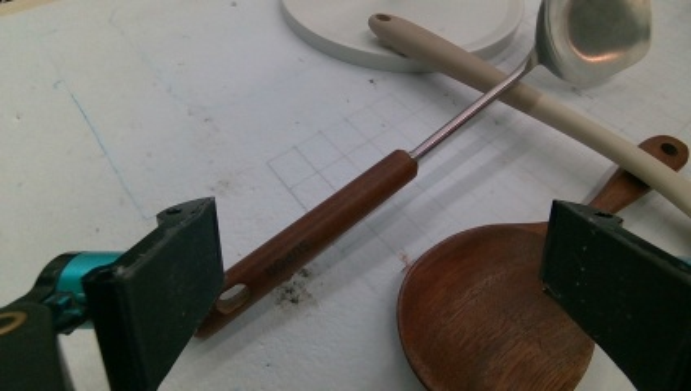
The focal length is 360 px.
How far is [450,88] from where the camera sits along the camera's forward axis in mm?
249

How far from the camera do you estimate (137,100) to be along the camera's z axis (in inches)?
9.27

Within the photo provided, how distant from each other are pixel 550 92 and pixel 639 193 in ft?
0.311

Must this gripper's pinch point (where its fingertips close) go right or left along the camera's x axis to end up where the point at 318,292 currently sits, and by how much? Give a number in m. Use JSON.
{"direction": "left", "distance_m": 0.022}

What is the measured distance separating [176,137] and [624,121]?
11.52 inches

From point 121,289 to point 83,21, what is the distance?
33.0 cm

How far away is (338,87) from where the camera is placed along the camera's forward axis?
9.73 inches

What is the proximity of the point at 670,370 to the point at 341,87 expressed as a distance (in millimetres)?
222

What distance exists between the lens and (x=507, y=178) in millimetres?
206

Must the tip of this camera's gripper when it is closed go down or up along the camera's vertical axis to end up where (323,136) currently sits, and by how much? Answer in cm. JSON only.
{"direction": "up", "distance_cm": 4.4}

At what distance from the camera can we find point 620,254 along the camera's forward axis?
0.072 m

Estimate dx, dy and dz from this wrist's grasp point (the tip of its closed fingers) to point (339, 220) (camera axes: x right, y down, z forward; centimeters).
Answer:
(-1.2, 0.4, 5.0)

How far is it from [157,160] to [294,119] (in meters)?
0.085

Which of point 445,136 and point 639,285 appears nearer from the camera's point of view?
point 639,285

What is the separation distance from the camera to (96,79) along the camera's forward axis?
0.246m

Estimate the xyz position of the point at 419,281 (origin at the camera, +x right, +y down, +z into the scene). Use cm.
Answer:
(3.2, 3.8, 15.5)

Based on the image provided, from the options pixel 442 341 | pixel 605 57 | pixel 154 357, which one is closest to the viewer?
pixel 154 357

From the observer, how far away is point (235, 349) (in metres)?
0.151

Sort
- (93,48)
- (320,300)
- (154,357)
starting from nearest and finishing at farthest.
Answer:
(154,357), (320,300), (93,48)

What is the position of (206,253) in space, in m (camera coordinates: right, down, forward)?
(-0.033, 0.014, 0.084)

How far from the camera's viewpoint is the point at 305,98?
0.240 metres

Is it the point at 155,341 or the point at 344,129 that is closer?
the point at 155,341

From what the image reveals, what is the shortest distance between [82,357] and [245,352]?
6.5 cm

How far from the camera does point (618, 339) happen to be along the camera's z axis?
0.072 metres

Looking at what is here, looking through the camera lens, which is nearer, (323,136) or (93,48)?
(323,136)

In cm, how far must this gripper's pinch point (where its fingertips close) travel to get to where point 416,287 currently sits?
5.6

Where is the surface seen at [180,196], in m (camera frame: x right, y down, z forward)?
(-0.091, 0.001, 0.193)
